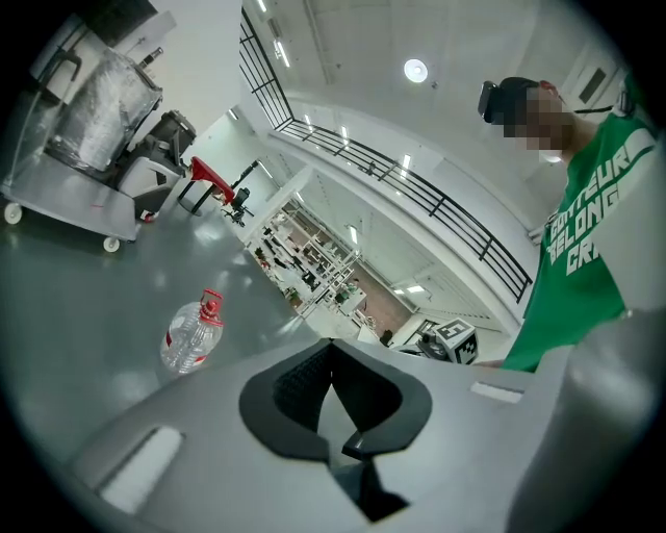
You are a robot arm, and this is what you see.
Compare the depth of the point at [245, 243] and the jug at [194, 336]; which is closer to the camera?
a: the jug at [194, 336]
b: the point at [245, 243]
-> a
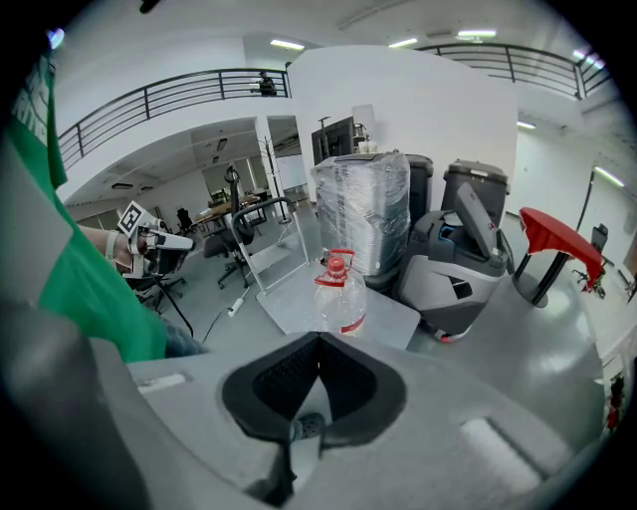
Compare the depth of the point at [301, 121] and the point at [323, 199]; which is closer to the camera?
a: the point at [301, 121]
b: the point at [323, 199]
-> b
